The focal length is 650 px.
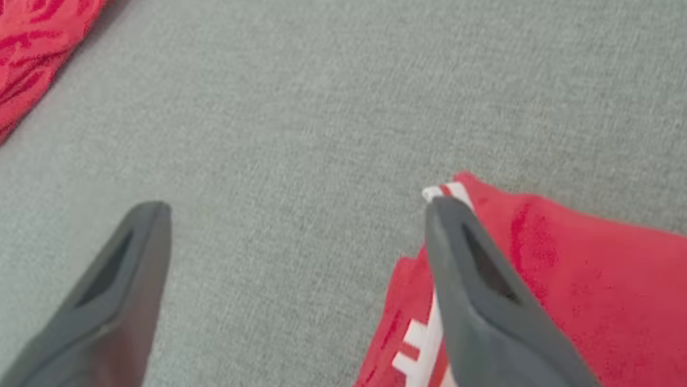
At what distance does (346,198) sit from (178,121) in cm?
11.8

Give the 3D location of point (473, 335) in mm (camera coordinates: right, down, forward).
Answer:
(17, 18, 83)

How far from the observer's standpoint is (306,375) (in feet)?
0.723

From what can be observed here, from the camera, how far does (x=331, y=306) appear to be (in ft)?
0.746

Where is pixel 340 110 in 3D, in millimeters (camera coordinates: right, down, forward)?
(-1, -35, 268)

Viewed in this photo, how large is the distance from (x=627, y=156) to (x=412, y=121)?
7.9 cm

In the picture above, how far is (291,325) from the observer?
0.232 metres

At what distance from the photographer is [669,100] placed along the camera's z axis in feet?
0.678

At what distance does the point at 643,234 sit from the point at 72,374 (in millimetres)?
148

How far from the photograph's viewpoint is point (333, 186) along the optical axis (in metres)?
0.251

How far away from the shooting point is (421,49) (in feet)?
0.869

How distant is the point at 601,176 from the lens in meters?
0.204

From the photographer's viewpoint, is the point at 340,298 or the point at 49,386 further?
the point at 340,298

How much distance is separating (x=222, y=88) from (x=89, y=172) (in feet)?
0.294

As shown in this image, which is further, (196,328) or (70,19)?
(70,19)

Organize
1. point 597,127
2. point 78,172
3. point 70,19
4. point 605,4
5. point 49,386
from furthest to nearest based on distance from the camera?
point 70,19 > point 78,172 > point 605,4 > point 597,127 > point 49,386

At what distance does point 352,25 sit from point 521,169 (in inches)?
4.58

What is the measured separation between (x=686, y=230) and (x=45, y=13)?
38.9 cm

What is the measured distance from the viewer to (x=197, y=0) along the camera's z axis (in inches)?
14.61

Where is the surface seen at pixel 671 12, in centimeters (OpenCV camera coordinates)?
(11.4, -6.3, 22.3)

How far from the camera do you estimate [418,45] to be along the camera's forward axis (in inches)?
10.49

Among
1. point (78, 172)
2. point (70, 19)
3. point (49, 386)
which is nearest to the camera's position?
point (49, 386)
